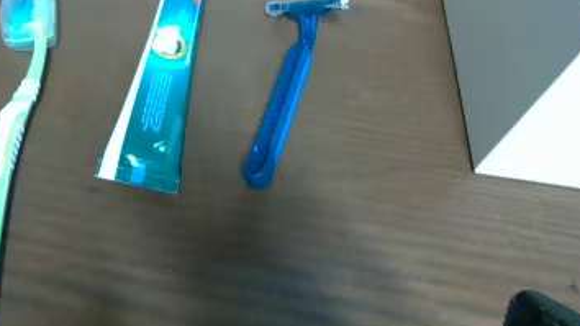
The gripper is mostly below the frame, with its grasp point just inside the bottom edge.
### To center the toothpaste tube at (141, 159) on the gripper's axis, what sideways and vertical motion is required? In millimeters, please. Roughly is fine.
40 millimeters to the left, 33 millimeters down.

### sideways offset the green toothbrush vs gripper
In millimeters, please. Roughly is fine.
102 millimeters to the left.

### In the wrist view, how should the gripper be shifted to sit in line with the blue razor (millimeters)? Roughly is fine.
35 millimeters to the right, 7 millimeters up.

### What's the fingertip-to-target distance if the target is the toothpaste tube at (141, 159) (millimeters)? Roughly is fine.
132 millimeters.

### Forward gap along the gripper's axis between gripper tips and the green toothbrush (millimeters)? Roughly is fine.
188 millimeters.

